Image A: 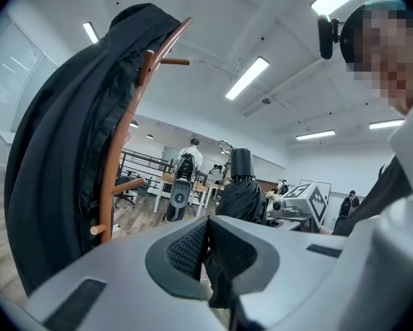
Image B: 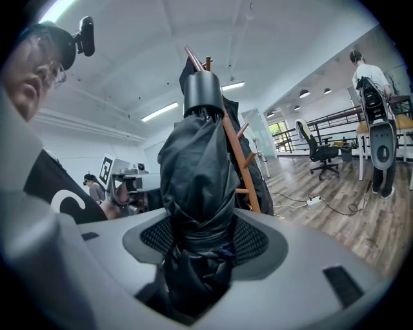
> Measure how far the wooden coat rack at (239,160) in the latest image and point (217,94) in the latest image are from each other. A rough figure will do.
1 ft
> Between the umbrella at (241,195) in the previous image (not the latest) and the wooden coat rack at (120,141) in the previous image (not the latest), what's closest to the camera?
The umbrella
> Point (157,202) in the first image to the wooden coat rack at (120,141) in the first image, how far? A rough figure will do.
7 ft
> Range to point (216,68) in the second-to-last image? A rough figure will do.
6 ft
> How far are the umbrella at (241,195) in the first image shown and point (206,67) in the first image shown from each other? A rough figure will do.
10 ft
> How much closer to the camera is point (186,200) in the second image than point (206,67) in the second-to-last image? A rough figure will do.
7 ft
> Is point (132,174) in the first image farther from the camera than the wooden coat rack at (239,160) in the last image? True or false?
True
